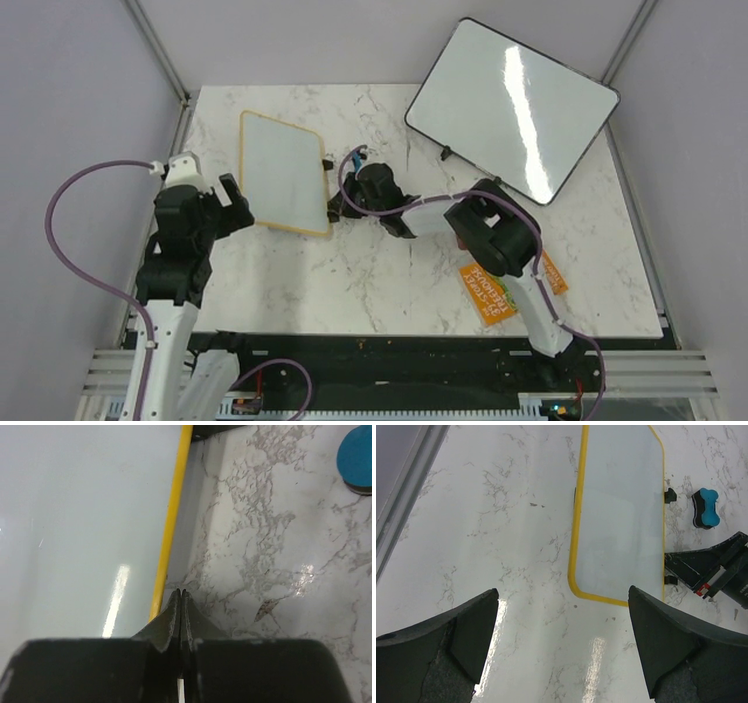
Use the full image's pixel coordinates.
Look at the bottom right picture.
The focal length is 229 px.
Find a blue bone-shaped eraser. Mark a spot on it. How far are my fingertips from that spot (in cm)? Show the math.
Where the fingertips would meet: pixel (562, 593), depth: about 14.9 cm
Blue bone-shaped eraser: pixel (707, 510), depth: about 40.0 cm
Forward = object depth - fingertip depth = 40.0 - 14.9 = 25.1 cm
Right of the fingertips: about 25.4 cm
Down from the fingertips: about -11.6 cm
Total distance = sqrt(forward^2 + right^2 + down^2) = sqrt(25.1^2 + 25.4^2 + (-11.6)^2) = 37.5 cm
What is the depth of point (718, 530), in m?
0.42
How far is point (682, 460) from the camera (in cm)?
44.0
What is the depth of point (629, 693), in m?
0.34
